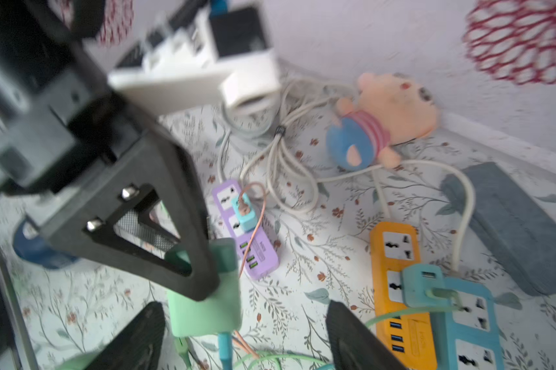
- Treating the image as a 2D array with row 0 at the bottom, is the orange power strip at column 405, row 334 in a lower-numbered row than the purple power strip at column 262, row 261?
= yes
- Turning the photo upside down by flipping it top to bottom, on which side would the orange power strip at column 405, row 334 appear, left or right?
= right
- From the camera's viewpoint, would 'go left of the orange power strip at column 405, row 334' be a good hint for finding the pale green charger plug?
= yes
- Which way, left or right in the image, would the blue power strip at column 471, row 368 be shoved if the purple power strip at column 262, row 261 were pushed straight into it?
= right
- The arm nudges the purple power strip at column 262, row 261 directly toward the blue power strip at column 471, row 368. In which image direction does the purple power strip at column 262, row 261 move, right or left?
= right
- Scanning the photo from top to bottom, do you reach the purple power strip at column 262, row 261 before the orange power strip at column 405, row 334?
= yes
